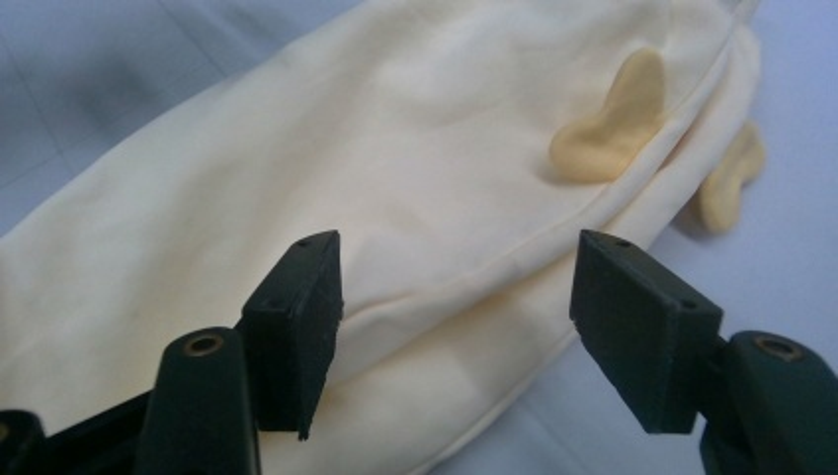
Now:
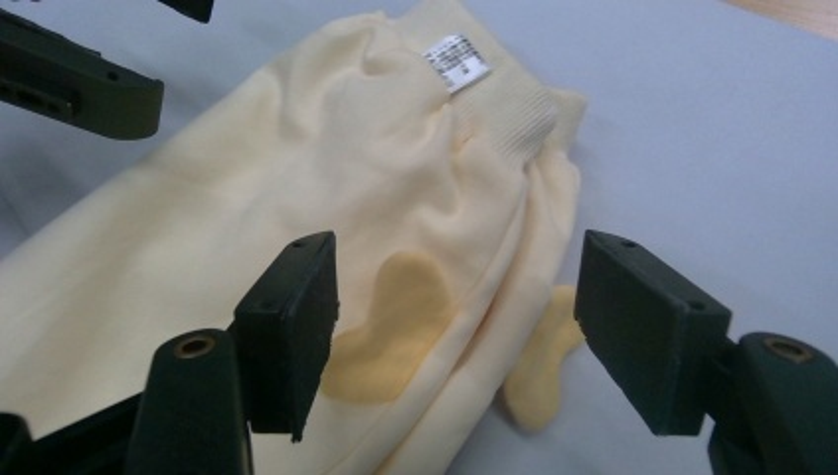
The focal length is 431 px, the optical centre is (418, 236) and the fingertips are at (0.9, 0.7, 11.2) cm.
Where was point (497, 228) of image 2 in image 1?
[705, 58]
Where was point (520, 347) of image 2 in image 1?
[719, 157]
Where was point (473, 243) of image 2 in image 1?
[687, 62]
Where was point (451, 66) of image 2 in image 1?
out of view
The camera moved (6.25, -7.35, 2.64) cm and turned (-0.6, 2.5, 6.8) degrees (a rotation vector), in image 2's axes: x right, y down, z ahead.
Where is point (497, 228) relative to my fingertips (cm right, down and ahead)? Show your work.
Match in image 1: (705, 58)
Lens distortion: small
With the camera's turn undone = (705, 58) rotated by (0.6, -2.5, -6.8) degrees = (657, 26)
Disparity in y = 26 - 228 = -202 px
Pixels from centre = 26 - 236 = -210 px
Depth = (focal length * move down - pixels from centre * move ahead) / disparity = (431 * (-7.35) - (-210) * 2.64) / (-202) = (-3167.85 - (-554.4)) / (-202) = -2613.45 / (-202) = 12.9 cm
Right of the camera = (x - centre x) * depth / focal length = (497 - 418) * 12.9 / 431 = 2.4 cm
Down from the camera = (y - centre y) * depth / focal length = (228 - 236) * 12.9 / 431 = -0.2 cm
Offset = (right, down, depth) - fingertips = (2.4, -0.2, 12.9) - (0.9, 0.7, 11.2) = (1.5, -0.9, 1.7) cm
Between the fingers? no
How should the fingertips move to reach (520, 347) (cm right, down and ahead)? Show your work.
Match in image 1: (719, 157)
Lens distortion: small
With the camera's turn undone = (719, 157) rotated by (0.6, -2.5, -6.8) degrees = (681, 122)
Disparity in y = 122 - 347 = -225 px
Pixels from centre = 122 - 236 = -114 px
Depth = (focal length * move down - pixels from centre * move ahead) / disparity = (431 * (-7.35) - (-114) * 2.64) / (-225) = (-3167.85 - (-300.96)) / (-225) = -2866.89 / (-225) = 12.7 cm
Right of the camera = (x - centre x) * depth / focal length = (520 - 418) * 12.7 / 431 = 3.0 cm
Down from the camera = (y - centre y) * depth / focal length = (347 - 236) * 12.7 / 431 = 3.3 cm
Offset = (right, down, depth) - fingertips = (3.0, 3.3, 12.7) - (0.9, 0.7, 11.2) = (2.1, 2.6, 1.5) cm
Between the fingers? no
